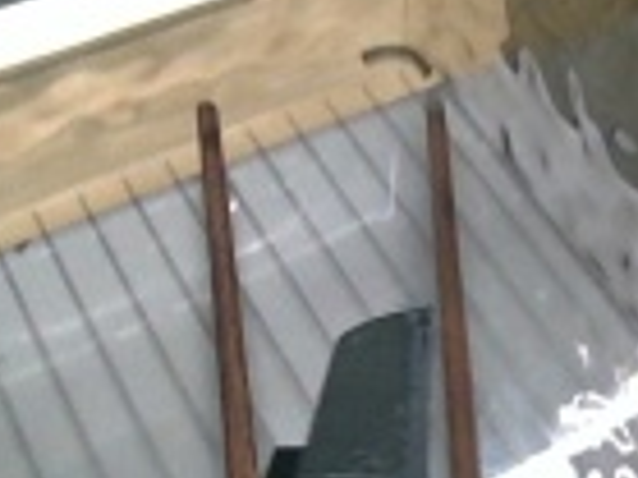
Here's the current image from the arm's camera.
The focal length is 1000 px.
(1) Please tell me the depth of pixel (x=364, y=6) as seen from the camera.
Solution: Maybe 9.5 in.
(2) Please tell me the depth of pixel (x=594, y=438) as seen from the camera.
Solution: Maybe 7.5 in.
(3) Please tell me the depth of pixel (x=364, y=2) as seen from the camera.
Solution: Maybe 9.4 in.
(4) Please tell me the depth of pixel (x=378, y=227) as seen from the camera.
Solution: Maybe 8.8 in.
